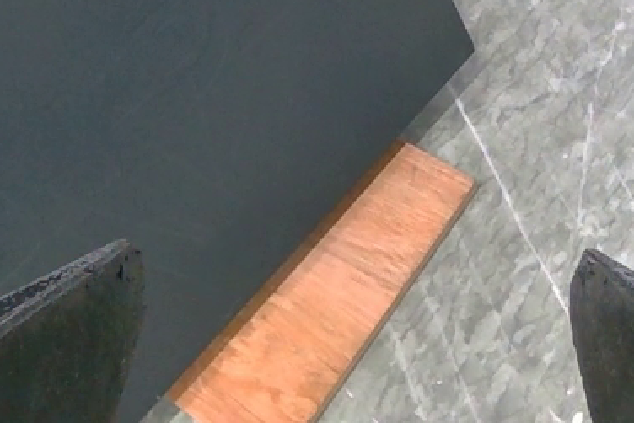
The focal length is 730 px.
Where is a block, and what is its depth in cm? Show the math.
Position in the image: (339, 305)
Opposite edges: (289, 265), (375, 333)
Apparent span = sqrt((375 - 289)^2 + (333 - 265)^2) = 110 px
Actual span: about 7.0 cm
Depth = focal length * actual span / apparent span = 730 * 7.0 / 110 = 46.5 cm
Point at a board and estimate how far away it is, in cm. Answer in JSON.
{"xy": [10, 69], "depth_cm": 31.7}
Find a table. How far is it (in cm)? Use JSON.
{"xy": [128, 19], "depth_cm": 34.4}
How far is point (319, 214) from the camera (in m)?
0.454
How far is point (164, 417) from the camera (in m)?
0.439
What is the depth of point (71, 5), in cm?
32.5
